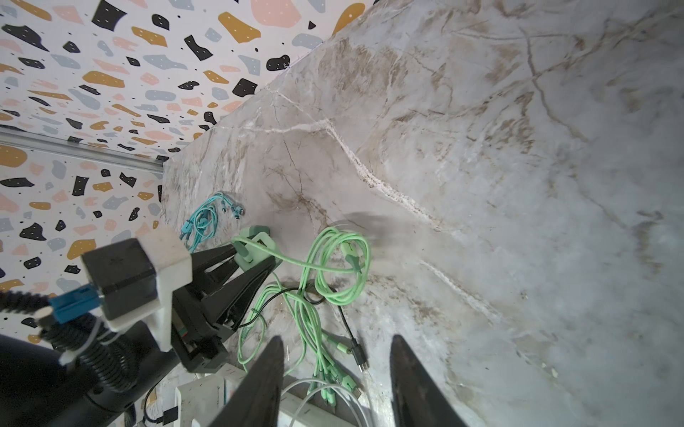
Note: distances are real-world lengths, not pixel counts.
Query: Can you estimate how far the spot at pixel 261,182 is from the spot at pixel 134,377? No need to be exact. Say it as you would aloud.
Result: two hundred seventy-seven millimetres
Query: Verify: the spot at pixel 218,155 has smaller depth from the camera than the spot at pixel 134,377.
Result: no
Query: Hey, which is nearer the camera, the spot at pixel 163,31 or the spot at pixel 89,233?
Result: the spot at pixel 163,31
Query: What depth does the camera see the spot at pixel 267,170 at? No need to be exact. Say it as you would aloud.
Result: three hundred ninety-four millimetres
